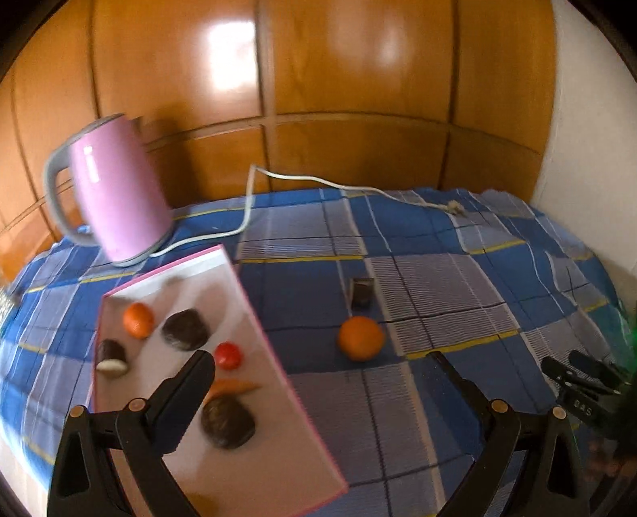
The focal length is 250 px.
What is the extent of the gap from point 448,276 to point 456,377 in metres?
0.254

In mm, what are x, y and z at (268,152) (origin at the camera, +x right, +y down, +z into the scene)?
(-97, -208, 447)

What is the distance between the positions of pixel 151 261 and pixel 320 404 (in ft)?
1.060

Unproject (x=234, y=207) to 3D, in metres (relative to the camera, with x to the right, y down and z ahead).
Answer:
(-0.153, -0.095, 0.430)

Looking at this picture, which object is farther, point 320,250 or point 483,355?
point 320,250

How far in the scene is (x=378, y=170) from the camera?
48.5 cm

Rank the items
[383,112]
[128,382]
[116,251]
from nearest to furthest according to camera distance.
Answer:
[128,382] < [116,251] < [383,112]

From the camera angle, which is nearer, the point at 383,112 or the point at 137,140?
the point at 137,140

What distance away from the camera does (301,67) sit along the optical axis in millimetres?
345

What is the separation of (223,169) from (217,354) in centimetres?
38.5

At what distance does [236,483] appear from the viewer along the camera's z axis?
0.116 meters

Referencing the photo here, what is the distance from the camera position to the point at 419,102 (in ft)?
1.298

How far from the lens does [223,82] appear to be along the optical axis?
34.3 cm

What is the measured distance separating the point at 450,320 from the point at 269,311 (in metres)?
0.200

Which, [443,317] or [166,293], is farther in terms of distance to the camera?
[166,293]

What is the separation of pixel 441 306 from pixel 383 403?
0.138 m

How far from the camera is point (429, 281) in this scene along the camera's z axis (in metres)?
0.291

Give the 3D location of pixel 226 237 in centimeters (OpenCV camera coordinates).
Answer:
(-14.0, -3.4, 36.0)

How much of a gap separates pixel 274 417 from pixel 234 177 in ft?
1.437

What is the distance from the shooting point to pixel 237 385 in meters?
0.172

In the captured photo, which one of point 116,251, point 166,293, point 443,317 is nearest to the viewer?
point 443,317

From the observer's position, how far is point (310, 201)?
437mm

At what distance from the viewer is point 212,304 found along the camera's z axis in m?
0.254
